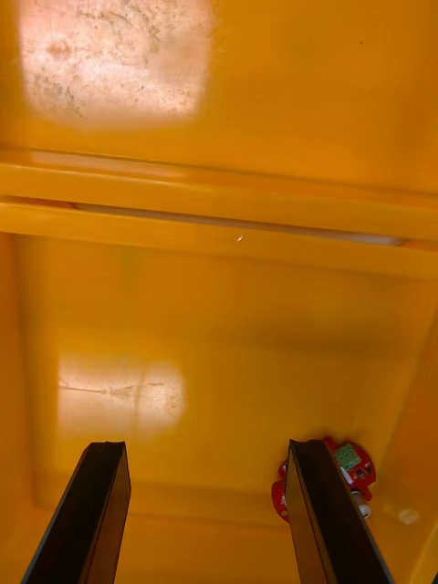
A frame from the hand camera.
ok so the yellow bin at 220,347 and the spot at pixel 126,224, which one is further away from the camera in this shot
The yellow bin at 220,347.

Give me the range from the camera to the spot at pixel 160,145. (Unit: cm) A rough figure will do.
22cm.

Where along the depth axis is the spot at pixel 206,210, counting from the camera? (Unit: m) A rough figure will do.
0.17m.

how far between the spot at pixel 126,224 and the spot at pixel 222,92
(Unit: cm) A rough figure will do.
10cm.

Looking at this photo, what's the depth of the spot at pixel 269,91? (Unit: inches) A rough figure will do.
8in.

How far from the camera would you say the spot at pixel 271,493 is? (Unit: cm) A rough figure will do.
32cm.

